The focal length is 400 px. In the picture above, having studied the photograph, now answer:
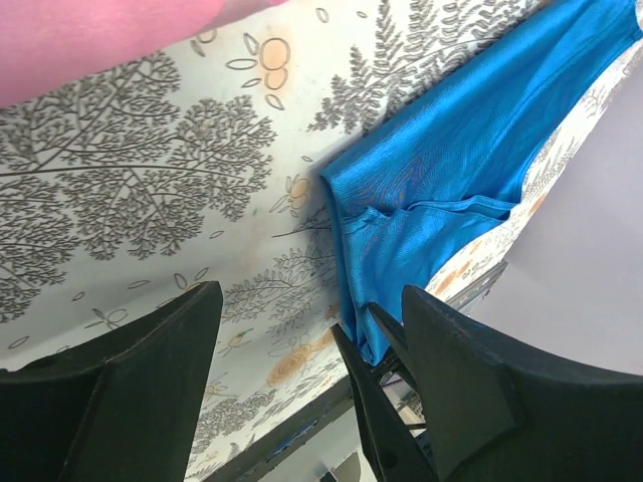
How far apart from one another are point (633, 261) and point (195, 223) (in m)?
0.650

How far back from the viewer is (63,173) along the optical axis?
99 millimetres

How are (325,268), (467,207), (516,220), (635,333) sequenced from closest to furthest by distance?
(325,268) < (467,207) < (516,220) < (635,333)

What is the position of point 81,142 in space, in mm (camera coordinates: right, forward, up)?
(-58, 98, 26)

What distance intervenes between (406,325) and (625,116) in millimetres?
558

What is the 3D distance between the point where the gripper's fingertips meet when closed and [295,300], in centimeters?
8.4

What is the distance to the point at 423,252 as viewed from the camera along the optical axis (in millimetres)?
305

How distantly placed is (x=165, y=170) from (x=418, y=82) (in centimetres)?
12.3

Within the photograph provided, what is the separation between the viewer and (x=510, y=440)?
0.067 metres

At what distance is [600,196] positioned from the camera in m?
0.559

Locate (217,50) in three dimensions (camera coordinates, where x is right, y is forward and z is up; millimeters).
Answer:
(-26, 107, 53)

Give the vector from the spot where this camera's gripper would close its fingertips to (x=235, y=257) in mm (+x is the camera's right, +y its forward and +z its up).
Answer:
(-32, 19, 13)

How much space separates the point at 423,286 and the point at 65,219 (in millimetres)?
297

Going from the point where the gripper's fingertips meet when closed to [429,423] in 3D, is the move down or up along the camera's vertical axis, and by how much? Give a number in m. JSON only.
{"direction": "down", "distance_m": 0.034}

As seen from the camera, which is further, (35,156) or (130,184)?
(130,184)

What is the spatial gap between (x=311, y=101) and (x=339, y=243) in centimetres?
7.6

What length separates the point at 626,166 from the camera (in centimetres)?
52.6

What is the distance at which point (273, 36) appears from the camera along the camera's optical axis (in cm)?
11.6

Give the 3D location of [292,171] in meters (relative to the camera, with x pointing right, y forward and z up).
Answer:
(-0.008, 0.159, 0.030)

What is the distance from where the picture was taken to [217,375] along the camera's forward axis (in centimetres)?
22.1

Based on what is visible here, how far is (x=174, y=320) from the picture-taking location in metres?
0.102

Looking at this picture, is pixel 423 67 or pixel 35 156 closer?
pixel 35 156

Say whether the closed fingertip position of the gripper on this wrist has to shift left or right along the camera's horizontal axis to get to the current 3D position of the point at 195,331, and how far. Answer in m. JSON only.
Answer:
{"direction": "left", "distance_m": 0.034}

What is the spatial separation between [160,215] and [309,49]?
73mm

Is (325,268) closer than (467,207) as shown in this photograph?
Yes

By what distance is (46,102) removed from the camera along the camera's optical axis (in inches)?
3.44

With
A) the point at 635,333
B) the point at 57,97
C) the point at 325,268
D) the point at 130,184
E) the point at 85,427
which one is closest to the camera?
the point at 85,427
